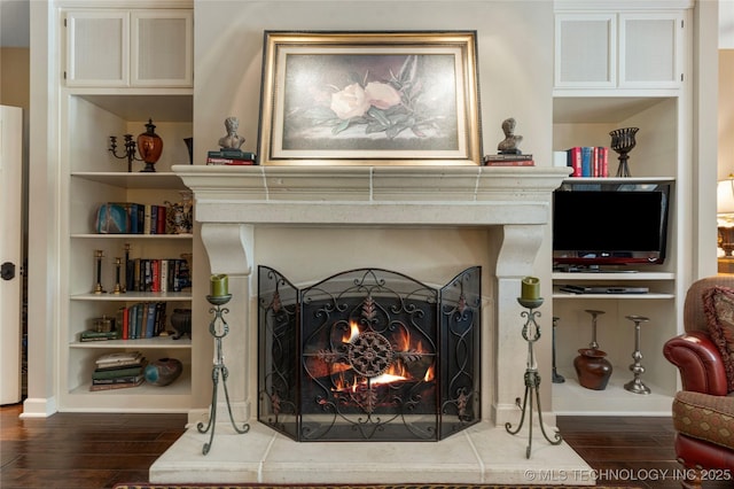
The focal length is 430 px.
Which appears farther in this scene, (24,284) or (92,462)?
(24,284)

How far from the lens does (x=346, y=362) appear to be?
85.5 inches

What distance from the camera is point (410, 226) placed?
2.25m

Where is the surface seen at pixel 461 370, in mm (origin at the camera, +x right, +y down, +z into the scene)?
(486, 645, 2207)

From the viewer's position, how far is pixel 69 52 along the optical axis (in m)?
2.62

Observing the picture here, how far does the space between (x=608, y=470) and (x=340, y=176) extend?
73.3 inches

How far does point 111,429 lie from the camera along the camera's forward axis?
7.95 ft

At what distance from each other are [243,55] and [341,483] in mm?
2188

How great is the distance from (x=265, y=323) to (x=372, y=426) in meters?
0.76

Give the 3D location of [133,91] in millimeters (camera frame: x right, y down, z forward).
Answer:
(-1423, -933, 2621)

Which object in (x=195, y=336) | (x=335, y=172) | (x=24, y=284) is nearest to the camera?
(x=335, y=172)

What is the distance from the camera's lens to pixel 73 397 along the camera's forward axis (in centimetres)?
264

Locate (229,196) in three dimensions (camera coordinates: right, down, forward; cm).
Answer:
(-66, -23, 208)

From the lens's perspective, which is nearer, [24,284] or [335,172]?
[335,172]

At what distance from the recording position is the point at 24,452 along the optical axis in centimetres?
216

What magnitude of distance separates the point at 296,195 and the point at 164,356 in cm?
187

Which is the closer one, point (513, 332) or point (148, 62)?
point (513, 332)

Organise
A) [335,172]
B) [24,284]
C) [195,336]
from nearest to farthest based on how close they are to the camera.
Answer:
[335,172]
[195,336]
[24,284]

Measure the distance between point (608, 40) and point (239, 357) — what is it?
2.83 meters

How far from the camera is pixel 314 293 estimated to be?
2250 mm

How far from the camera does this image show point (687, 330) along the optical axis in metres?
2.11

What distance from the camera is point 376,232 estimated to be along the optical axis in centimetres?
233

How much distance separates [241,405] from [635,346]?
2445 mm
